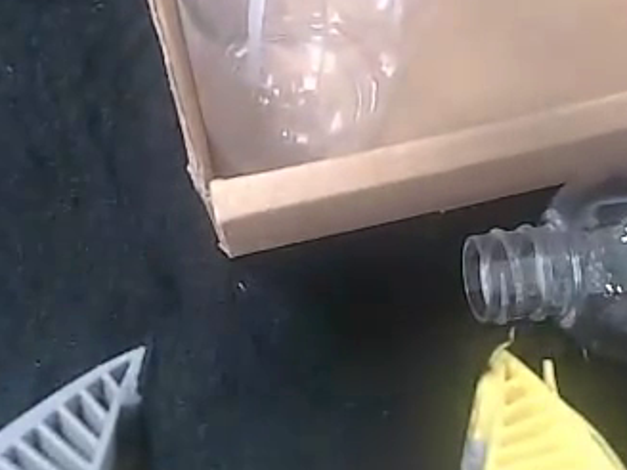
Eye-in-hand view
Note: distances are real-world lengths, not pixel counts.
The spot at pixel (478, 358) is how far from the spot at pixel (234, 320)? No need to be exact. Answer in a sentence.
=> I'd say 2 in.
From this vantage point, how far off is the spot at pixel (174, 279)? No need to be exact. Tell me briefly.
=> About 8 in from the camera.
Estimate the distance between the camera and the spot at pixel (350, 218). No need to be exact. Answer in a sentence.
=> The camera is 7 in from the spot at pixel (350, 218).
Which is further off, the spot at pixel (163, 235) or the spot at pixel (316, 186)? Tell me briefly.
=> The spot at pixel (163, 235), by depth.
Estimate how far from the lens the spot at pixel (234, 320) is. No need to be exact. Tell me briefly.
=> Close to 8 in.
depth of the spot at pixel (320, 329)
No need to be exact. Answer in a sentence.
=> It's roughly 8 in from the lens.
